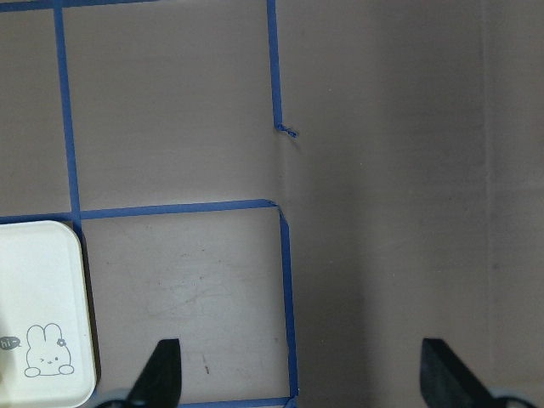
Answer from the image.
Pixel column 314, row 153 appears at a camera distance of 0.457 m.
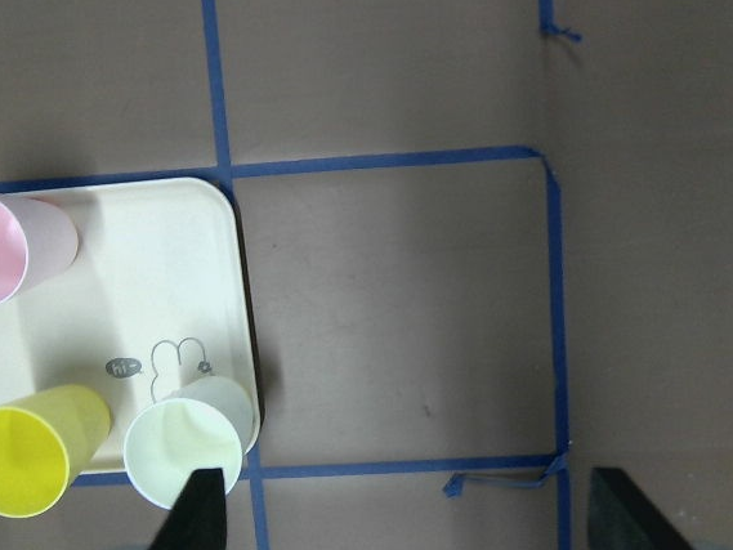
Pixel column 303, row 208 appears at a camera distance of 0.445 m.
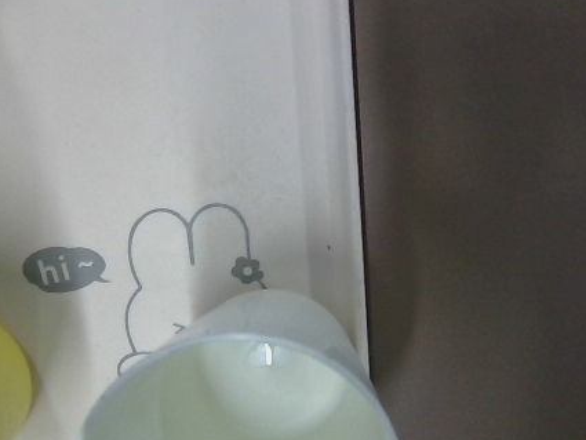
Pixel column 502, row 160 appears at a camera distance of 0.216 m.
